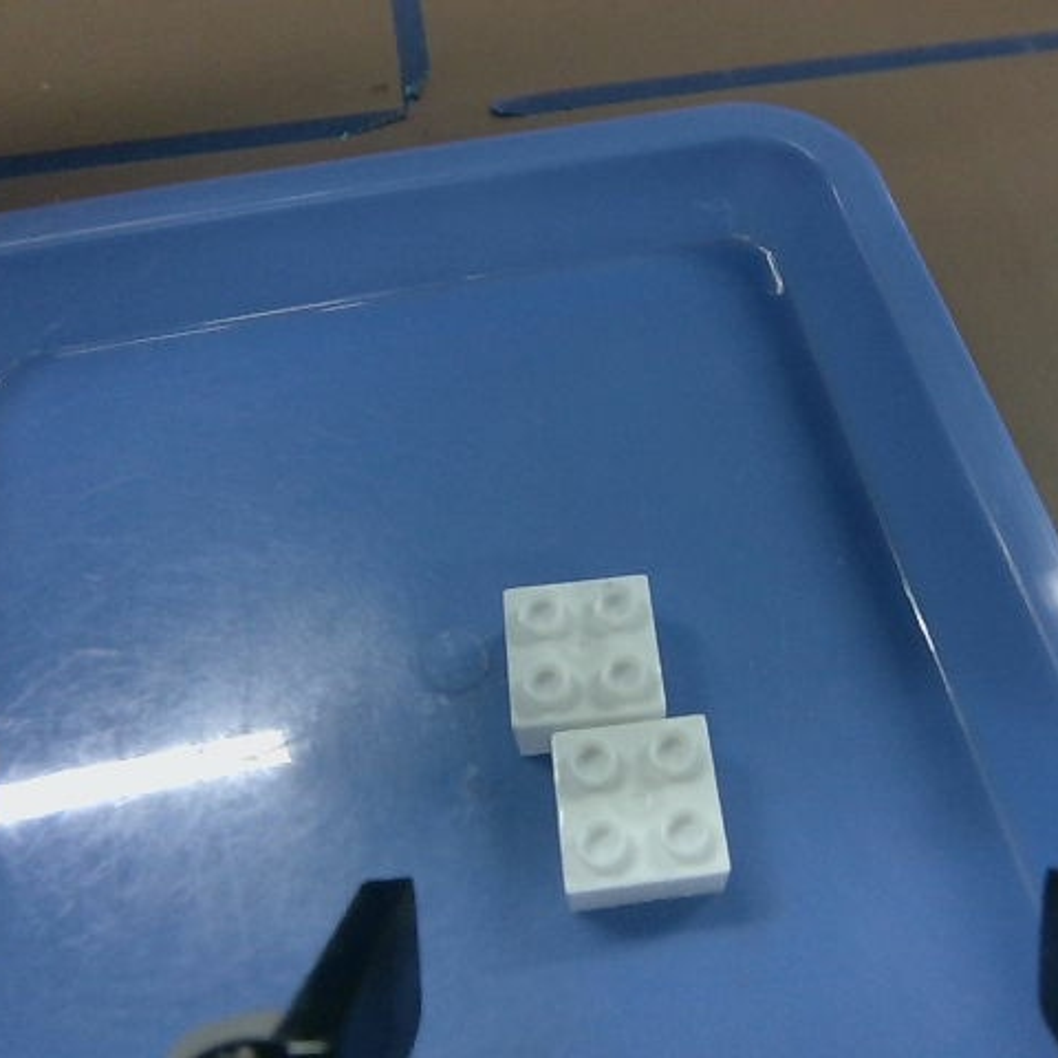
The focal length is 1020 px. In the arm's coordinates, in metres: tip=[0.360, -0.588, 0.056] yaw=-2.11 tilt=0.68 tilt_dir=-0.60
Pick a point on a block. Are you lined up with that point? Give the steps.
Block: pixel (635, 783)
Going straight down, the gripper lands at: (703, 961)
Offset right in the image ≈ -0.013 m
Offset up in the image ≈ 0.030 m
Image right, in the arm's axes = (cos(yaw), sin(yaw)) = (cos(-2.11), sin(-2.11)) = (-0.513, -0.858)
Image up, in the arm's axes = (-sin(yaw), cos(yaw)) = (0.858, -0.513)
Move = offset right · image right + offset up · image up = -0.013 · (-0.513, -0.858) + 0.030 · (0.858, -0.513) = (0.032, -0.004) m
New position = tip + move = (0.360, -0.588) + (0.032, -0.004) = (0.392, -0.592) m
Length of the move = √(0.032² + (-0.004)²) = 0.032 m
Lined up (within 0.02 m)? 0.032 ≥ 0.02, so no
